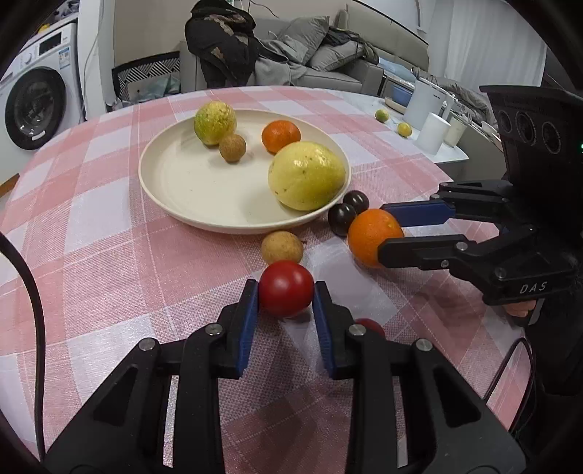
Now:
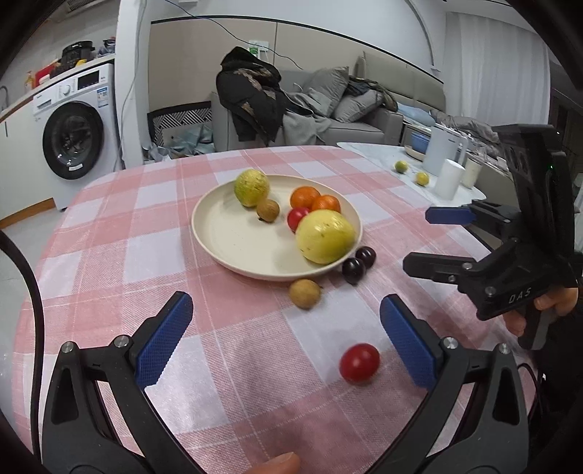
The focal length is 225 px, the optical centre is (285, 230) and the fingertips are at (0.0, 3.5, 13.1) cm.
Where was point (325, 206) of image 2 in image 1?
[305, 140]
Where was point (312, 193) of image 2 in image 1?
[289, 127]
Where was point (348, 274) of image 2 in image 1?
[336, 224]
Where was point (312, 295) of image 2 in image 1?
[291, 253]
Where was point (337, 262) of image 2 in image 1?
[322, 209]
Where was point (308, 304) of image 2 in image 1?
[287, 265]
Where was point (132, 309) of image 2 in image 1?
[73, 286]
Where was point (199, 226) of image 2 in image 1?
[148, 172]
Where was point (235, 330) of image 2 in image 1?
[193, 306]
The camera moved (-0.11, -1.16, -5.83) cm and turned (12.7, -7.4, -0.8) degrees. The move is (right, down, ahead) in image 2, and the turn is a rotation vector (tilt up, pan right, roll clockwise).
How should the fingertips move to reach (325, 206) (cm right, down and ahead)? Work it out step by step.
Same point in image 1: (305, 140)
Lens distortion: too large to triangulate
Depth by eye ≈ 29.2 cm
Right of the camera = (x - centre x) · depth / focal length = (325 - 285) · 29.2 / 225 = 5.2 cm
Down from the camera = (y - centre y) · depth / focal length = (206 - 230) · 29.2 / 225 = -3.1 cm
From the fingertips = (right, down, depth) - fingertips = (5.2, -3.1, 29.2) - (0.0, 3.5, 13.1) = (5.2, -6.6, 16.1) cm
If I closed now, would that point be between the fingertips? no
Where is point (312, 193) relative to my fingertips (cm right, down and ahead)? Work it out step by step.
Same point in image 1: (289, 127)
Lens distortion: too large to triangulate
Depth by eye ≈ 32.3 cm
Right of the camera ≈ 4.0 cm
Down from the camera ≈ -5.4 cm
From the fingertips = (right, down, depth) - fingertips = (4.0, -5.4, 32.3) - (0.0, 3.5, 13.1) = (4.0, -8.9, 19.2) cm
If I closed now, would that point be between the fingertips? no
